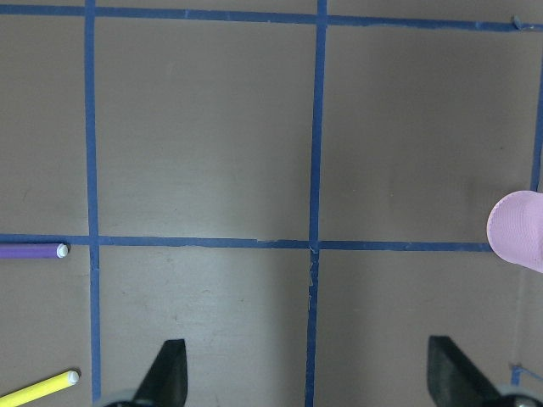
Camera distance of pixel [261, 297]? Tell me briefly.
Answer:
Looks like 43.8 cm.
What depth would a depth sensor at the camera report for pixel [377, 103]? Tell me briefly.
Answer:
That's 42.1 cm.
Tell me how far it is between pixel [171, 137] and pixel [29, 299]. Tell me briefly.
Answer:
I get 23.9 cm.
Along the viewing direction, how far away is pixel [271, 354]? Tell me briefly.
Answer:
Roughly 44.5 cm from the viewpoint.
What's the distance to pixel [342, 287] from the camera position? Tell me briefly.
Answer:
It's 43.9 cm away.
